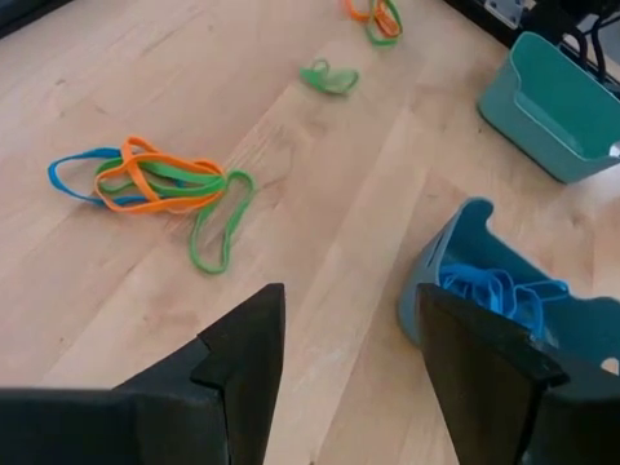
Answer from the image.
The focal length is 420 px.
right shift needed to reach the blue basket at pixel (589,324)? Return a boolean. true
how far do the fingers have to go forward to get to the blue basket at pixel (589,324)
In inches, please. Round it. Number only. 7
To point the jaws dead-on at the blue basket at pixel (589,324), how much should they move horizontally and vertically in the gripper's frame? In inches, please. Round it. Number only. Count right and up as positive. (8, -4)
